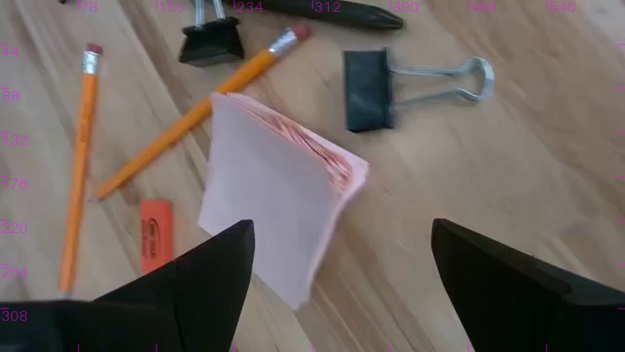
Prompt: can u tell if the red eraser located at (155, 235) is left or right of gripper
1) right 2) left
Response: 2)

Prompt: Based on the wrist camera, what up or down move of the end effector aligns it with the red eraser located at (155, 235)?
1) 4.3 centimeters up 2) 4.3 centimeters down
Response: 2)

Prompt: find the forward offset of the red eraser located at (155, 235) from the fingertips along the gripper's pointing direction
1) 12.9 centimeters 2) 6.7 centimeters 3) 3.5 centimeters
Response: 2)

